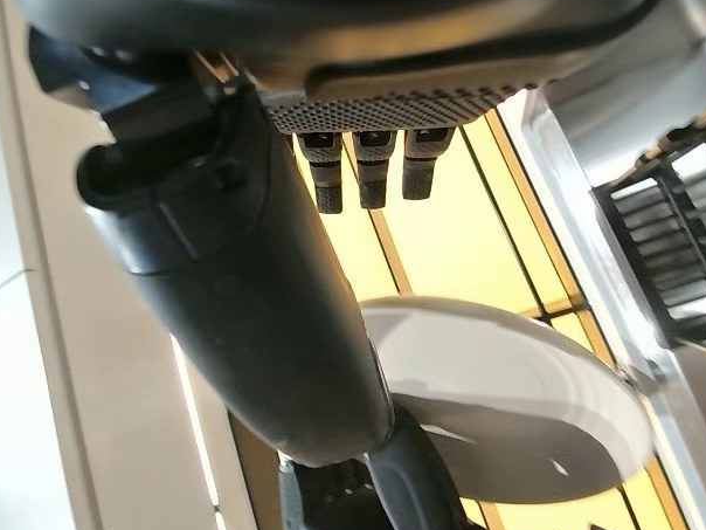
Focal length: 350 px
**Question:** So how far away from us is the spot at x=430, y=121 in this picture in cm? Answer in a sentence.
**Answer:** The spot at x=430, y=121 is at a depth of 8.6 cm.

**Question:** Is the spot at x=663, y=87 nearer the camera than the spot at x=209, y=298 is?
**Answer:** No

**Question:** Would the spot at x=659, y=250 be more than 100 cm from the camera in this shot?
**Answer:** No

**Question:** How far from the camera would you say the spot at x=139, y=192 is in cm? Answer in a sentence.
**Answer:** The spot at x=139, y=192 lies at roughly 4.7 cm from the camera.

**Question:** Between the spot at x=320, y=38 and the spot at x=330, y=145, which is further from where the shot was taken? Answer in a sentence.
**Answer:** Of the spot at x=330, y=145 and the spot at x=320, y=38, the one sitting further away is the spot at x=330, y=145.

